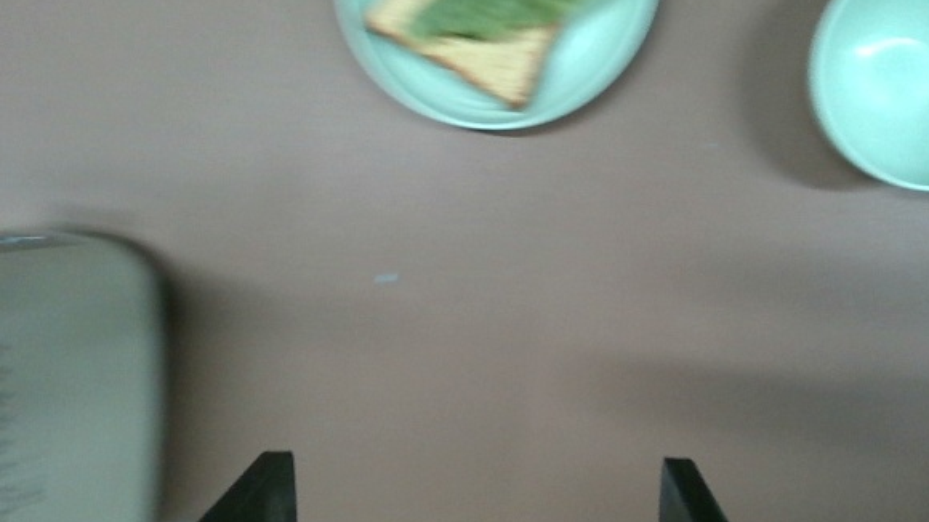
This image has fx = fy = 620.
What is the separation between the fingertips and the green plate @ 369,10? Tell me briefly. approx 33.6 cm
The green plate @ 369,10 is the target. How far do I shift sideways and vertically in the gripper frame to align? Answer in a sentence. Move the gripper 8.7 cm to the left and 20.1 cm up.
